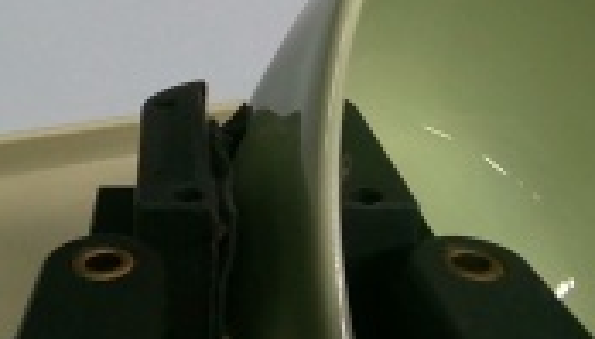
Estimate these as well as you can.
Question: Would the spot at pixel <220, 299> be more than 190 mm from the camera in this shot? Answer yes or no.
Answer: no

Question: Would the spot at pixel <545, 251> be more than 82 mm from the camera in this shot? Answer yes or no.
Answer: yes

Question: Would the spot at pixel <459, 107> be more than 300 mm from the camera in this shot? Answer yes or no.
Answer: no

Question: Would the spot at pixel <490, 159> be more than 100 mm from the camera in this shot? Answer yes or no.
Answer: yes

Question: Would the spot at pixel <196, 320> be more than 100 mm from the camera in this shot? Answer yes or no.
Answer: no

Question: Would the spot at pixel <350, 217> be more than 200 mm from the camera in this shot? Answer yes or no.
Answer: no

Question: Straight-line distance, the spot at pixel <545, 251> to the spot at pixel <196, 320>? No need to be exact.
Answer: Approximately 131 mm.

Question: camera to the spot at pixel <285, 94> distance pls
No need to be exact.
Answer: It's 91 mm away.

